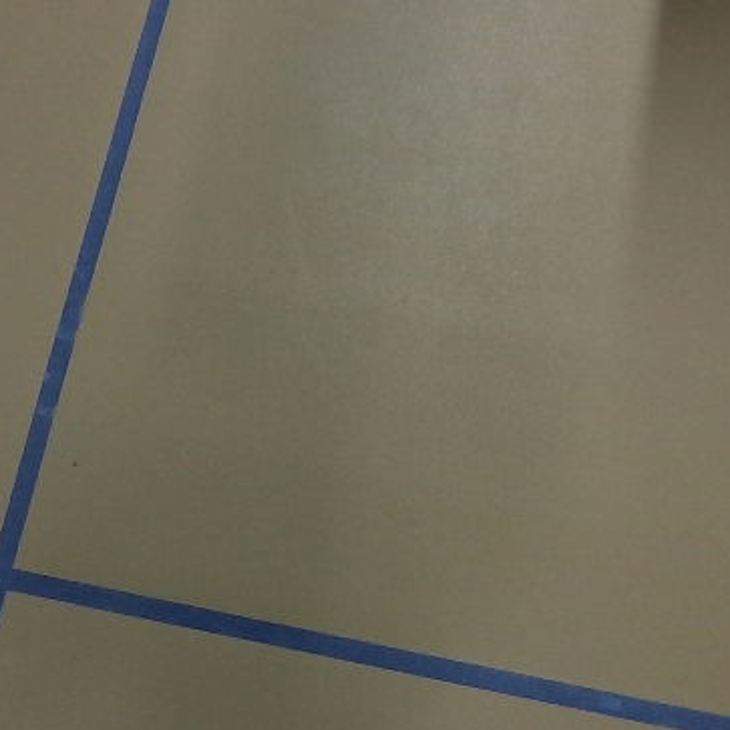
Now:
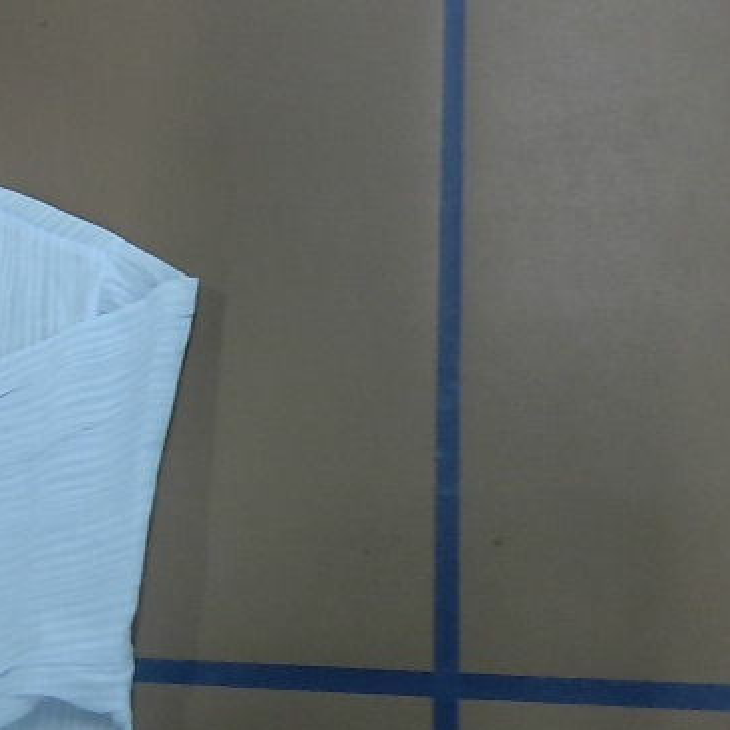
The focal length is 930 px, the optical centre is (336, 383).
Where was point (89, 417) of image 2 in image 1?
out of view
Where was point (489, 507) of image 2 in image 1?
[77, 432]
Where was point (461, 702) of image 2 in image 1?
[9, 594]
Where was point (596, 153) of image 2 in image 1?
[253, 137]
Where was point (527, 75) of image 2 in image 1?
[213, 51]
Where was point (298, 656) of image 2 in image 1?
out of view
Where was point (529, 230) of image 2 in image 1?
[177, 194]
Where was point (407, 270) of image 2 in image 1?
[60, 207]
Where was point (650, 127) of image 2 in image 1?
[305, 124]
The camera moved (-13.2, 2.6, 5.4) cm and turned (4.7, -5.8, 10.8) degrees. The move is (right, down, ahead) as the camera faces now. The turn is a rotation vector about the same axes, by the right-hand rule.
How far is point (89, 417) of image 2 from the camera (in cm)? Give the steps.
Match in image 1: out of view, so can't triangulate
Estimated depth ≈ 42.3 cm
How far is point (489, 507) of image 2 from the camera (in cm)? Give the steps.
Match in image 1: (77, 432)
Lens distortion: small
Corrected for the turn = (77, 432) rotated by (-4.7, 5.8, -10.8) degrees = (194, 545)
Parallax in x = 194 − 489 = -295 px
Pixels from centre = 194 − 336 = -142 px
Depth = (focal length × move right − pixels from centre × move ahead) ÷ parallax = (930 × (-13.2) − (-142) × 5.4) ÷ (-295) = (-12276 − (-766.8)) ÷ (-295) = -11509.2 ÷ (-295) = 39.0 cm
